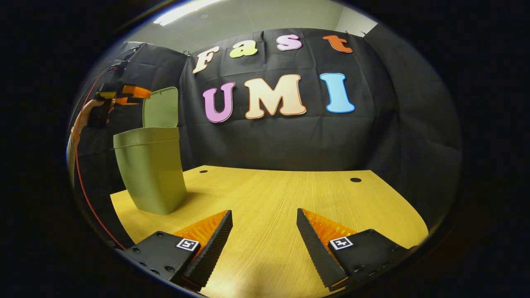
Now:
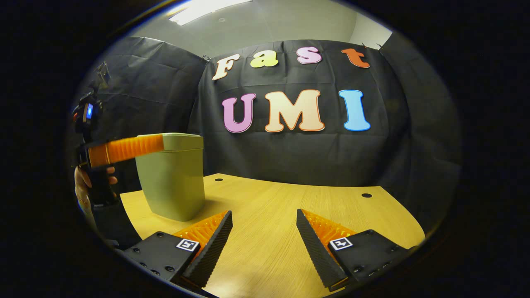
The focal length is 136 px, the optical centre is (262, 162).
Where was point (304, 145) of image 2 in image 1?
[286, 129]
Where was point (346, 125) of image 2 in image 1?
[329, 107]
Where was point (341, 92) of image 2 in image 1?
[322, 76]
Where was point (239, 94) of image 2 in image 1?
[219, 84]
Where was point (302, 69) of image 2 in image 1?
[282, 55]
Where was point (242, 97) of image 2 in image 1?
[222, 87]
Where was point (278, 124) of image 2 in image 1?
[258, 110]
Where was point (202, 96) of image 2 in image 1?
[183, 89]
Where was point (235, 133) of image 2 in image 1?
[217, 123]
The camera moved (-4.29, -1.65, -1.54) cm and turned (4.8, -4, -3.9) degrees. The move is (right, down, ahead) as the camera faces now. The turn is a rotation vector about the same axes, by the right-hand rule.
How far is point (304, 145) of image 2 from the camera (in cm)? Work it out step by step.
Same point in image 1: (286, 129)
Lens distortion: too large to triangulate
Estimated depth ≈ 72.5 cm
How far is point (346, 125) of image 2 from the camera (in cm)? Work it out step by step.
Same point in image 1: (329, 107)
Lens distortion: too large to triangulate
Estimated depth ≈ 60.7 cm
